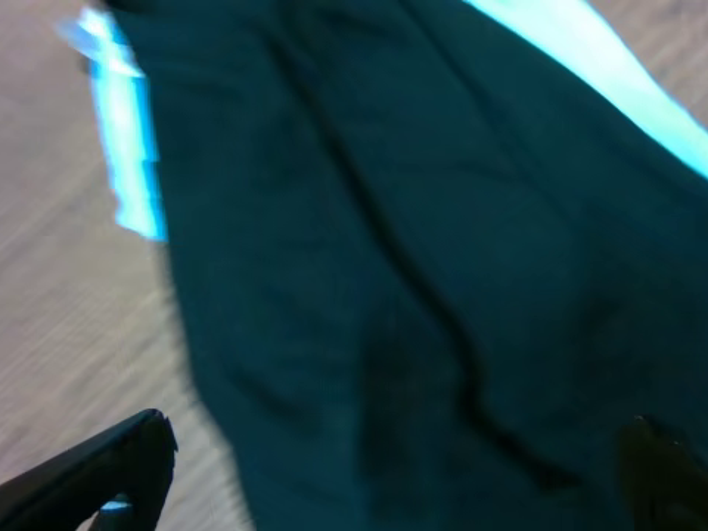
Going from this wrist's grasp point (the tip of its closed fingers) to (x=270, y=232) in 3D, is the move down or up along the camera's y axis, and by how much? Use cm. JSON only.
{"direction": "up", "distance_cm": 4.8}

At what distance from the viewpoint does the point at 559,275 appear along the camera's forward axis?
176 millimetres

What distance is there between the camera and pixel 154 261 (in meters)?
0.259

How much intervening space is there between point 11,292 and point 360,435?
0.223 metres

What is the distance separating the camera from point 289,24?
20.9 centimetres

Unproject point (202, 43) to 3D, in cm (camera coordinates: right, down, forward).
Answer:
(-6.7, -10.0, 22.0)

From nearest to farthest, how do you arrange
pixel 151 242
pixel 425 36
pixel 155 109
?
1. pixel 425 36
2. pixel 155 109
3. pixel 151 242

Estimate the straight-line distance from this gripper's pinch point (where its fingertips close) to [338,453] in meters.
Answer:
0.108

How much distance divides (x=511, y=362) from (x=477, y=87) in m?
0.111

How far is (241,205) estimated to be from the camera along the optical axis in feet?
0.697

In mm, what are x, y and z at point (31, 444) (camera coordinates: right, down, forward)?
(-170, 95, 267)

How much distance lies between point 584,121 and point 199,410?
0.217m

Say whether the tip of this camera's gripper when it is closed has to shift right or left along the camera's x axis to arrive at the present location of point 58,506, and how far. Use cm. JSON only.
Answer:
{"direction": "left", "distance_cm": 4.7}

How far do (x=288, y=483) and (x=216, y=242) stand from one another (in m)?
0.109

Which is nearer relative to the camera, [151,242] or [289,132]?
[289,132]

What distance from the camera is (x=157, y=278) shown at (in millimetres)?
257

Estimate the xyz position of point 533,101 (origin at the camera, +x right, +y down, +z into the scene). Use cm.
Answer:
(7.3, -6.7, 18.7)

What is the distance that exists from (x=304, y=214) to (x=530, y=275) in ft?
0.308

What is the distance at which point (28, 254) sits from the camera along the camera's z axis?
0.284 meters

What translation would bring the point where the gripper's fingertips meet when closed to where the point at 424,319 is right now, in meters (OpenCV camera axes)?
(0.020, -0.013, 0.093)

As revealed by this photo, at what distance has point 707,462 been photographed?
0.066 m

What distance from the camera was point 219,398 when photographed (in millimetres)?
220

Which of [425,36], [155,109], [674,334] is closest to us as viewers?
[674,334]

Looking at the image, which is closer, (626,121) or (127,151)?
(626,121)

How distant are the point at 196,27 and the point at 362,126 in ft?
0.298

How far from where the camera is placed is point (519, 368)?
7.03 inches

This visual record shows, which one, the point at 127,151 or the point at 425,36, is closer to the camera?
the point at 425,36
